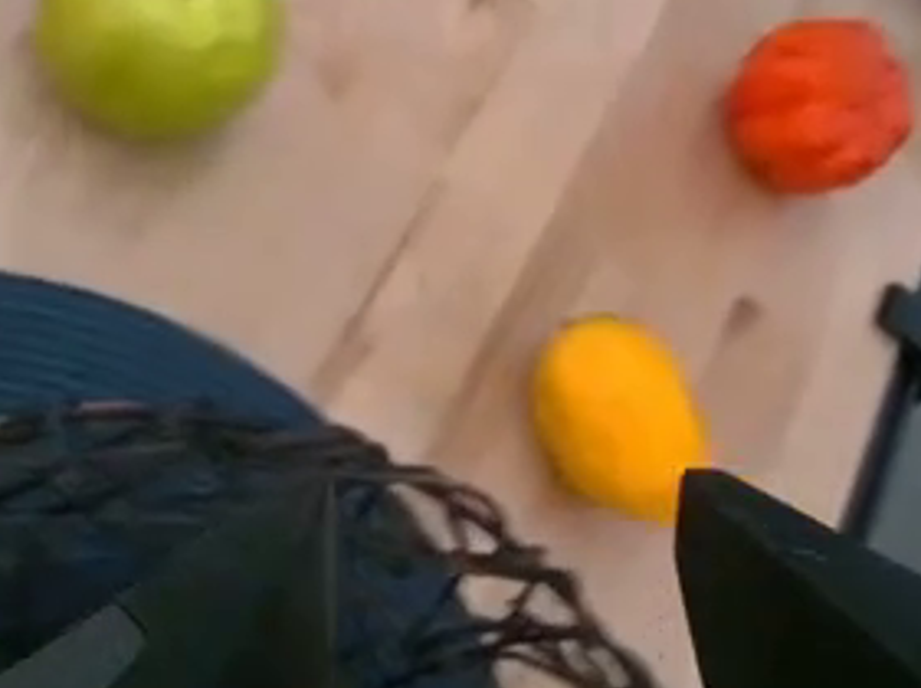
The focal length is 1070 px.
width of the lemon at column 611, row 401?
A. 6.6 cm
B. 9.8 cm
A
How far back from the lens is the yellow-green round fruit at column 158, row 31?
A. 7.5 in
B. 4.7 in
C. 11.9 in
C
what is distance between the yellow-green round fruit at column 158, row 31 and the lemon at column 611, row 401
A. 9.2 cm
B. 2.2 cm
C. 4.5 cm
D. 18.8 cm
D
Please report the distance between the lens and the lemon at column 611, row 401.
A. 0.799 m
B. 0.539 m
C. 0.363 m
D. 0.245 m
C
